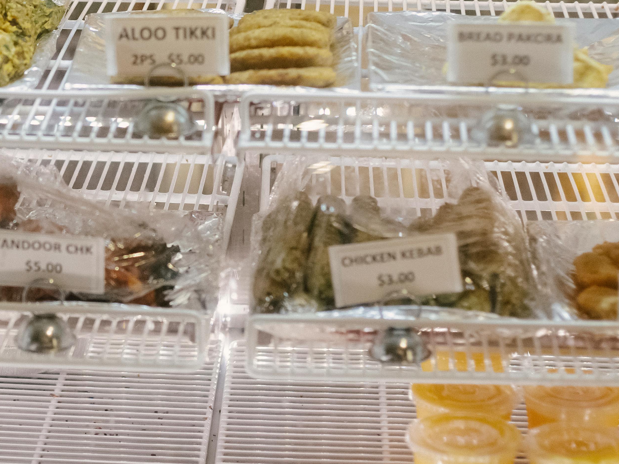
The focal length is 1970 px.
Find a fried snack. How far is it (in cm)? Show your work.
Position in the image: (287, 77)
Endpoints: (224, 77), (338, 77)
Size in the image = 338 - 224 = 114 px
Real size ≈ 8.6 cm
Distance = focal length * real size / size in the image = 1970 * 8.6 / 114 = 148.6 cm
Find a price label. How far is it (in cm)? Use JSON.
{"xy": [43, 260], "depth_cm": 154.4}
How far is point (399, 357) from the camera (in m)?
1.482
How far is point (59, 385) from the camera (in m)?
1.782
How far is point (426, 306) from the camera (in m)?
1.499
